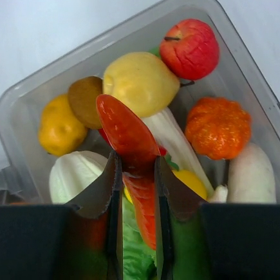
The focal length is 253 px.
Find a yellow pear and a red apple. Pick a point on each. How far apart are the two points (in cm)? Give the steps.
Yellow pear: at (139, 82), depth ≈ 26.1 cm
Red apple: at (191, 48), depth ≈ 27.2 cm
Offset in the image plane ≈ 6.8 cm
Depth offset = 27.2 - 26.1 = 1.1 cm
Total distance = √(offset in the image plane² + depth offset²) = √(6.8² + 1.1²) = 6.9 cm
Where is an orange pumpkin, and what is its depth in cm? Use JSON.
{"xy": [217, 127], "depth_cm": 29.3}
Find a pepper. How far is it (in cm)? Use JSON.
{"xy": [124, 129], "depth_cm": 13.2}
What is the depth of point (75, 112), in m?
0.311
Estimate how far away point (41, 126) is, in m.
0.336
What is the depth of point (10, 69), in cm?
41.4
